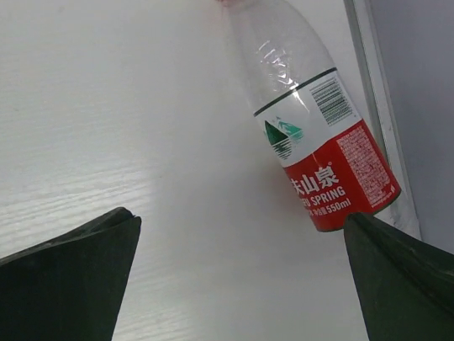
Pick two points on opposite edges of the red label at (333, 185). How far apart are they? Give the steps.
Actual size ≈ 5.8 cm
Endpoints: (303, 202), (383, 158)
Size in pixels = sqrt((383 - 303)^2 + (202 - 158)^2) = 91 px
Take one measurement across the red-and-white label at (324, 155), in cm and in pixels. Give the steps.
Actual size ≈ 5.8 cm
Endpoints: (288, 176), (369, 131)
Size in pixels = sqrt((369 - 288)^2 + (176 - 131)^2) = 93 px
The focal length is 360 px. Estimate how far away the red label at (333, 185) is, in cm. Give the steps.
Distance from the camera = focal length * actual size / size in pixels = 360 * 5.8 / 91 = 22.9 cm
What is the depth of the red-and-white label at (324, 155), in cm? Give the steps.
Distance from the camera = focal length * actual size / size in pixels = 360 * 5.8 / 93 = 22.5 cm
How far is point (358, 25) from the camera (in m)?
0.292
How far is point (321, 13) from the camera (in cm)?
28.6
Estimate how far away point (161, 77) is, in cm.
26.6
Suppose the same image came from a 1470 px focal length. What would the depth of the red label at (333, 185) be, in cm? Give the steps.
Distance from the camera = focal length * actual size / size in pixels = 1470 * 5.8 / 91 = 93.7 cm
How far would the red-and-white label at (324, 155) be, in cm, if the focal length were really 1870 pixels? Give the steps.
Distance from the camera = focal length * actual size / size in pixels = 1870 * 5.8 / 93 = 116.6 cm
